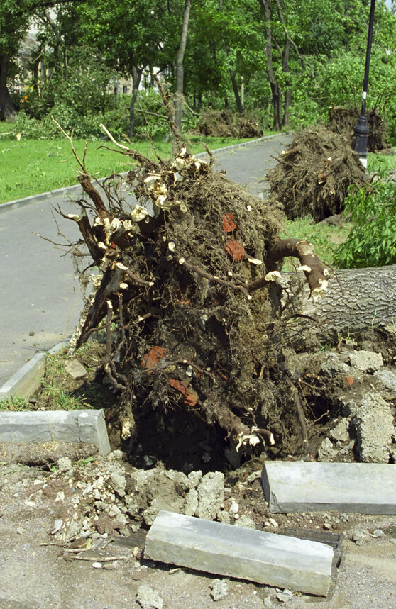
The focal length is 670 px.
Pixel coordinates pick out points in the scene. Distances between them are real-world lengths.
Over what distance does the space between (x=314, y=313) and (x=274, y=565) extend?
2.85 m

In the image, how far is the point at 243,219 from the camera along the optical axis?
4636mm

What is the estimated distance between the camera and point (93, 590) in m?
3.50

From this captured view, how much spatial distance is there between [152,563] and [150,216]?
85.1 inches

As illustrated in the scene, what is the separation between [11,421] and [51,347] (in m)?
1.64

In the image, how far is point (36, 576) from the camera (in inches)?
142

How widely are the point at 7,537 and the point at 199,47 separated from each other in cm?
2835

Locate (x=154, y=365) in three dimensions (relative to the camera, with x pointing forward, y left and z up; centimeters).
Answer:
(447, 29, -40)

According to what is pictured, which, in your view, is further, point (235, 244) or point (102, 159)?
point (102, 159)

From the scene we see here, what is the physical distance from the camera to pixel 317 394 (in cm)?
496

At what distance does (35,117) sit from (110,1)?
29.6 feet

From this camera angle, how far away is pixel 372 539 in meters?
3.94

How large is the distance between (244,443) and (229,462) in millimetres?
397

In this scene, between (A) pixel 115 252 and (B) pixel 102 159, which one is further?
(B) pixel 102 159

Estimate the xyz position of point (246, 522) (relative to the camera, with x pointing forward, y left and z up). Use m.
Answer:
(4.04, -0.29, -1.29)

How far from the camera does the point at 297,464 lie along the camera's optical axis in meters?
4.29

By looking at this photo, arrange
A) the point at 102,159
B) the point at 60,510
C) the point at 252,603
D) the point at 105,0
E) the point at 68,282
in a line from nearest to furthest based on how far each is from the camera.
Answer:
the point at 252,603, the point at 60,510, the point at 68,282, the point at 102,159, the point at 105,0

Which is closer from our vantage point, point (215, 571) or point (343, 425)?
point (215, 571)

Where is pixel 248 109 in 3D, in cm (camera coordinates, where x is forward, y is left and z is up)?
(3921, -295, 1152)

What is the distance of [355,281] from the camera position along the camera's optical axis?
6.31 meters

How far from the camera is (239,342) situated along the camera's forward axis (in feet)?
14.4

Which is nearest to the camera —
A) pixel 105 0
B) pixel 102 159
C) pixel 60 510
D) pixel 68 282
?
pixel 60 510

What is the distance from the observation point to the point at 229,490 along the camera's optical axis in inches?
172
